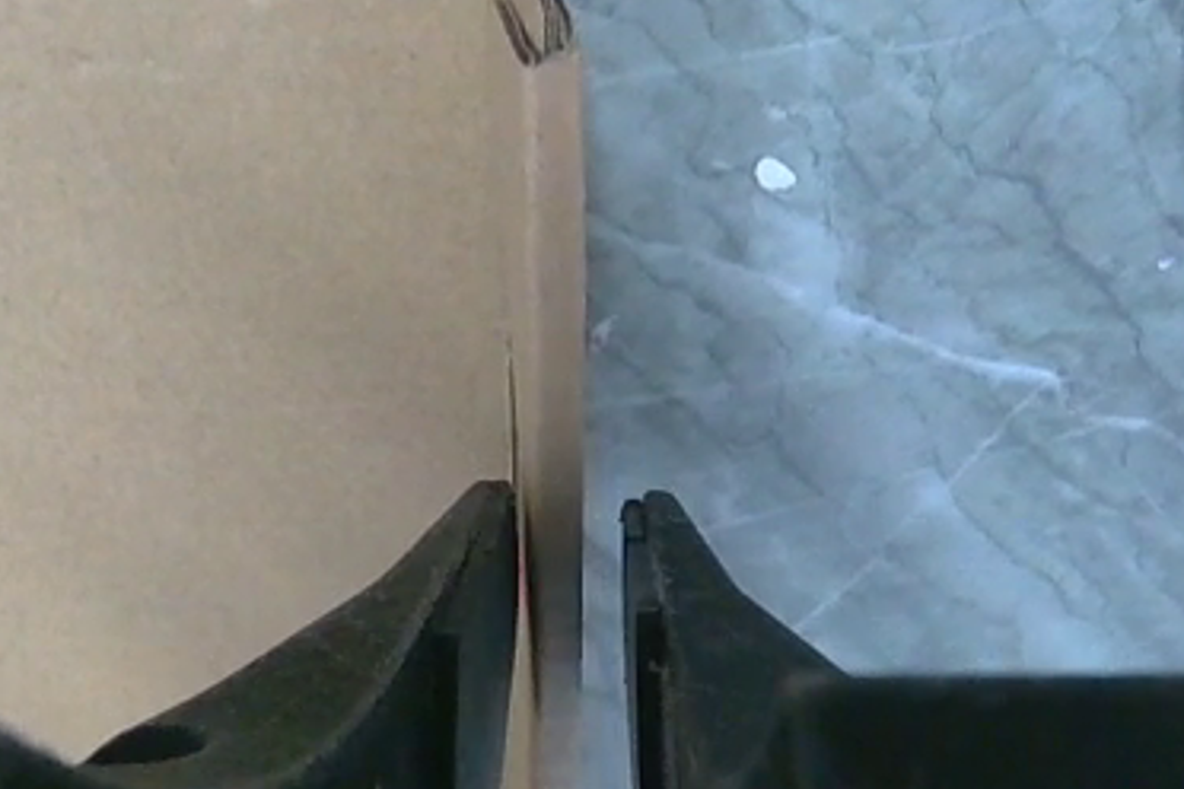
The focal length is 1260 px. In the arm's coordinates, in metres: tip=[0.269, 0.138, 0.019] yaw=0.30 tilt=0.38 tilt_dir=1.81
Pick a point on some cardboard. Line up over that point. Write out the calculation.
Cardboard: pixel (81, 81)
Going straight down, the gripper lands at: (593, 498)
Error right in the picture ~ -0.055 m
Error up in the picture ~ 0.048 m
Picture right, in the arm's axes = (cos(yaw), sin(yaw)) = (cos(0.30), sin(0.30)) = (0.955, 0.296)
Picture up, in the arm's axes = (-sin(yaw), cos(yaw)) = (-0.296, 0.955)
Move = error right * picture right + error up * picture up = -0.055 * (0.955, 0.296) + 0.048 * (-0.296, 0.955) = (-0.067, 0.030) m
Goal = tip + move = (0.269, 0.138) + (-0.067, 0.030) = (0.202, 0.168) m
Length of the move = sqrt((-0.067)**2 + 0.030**2) = 0.073 m
Lined up already (within 0.02 m)? 0.073 >= 0.02, so no
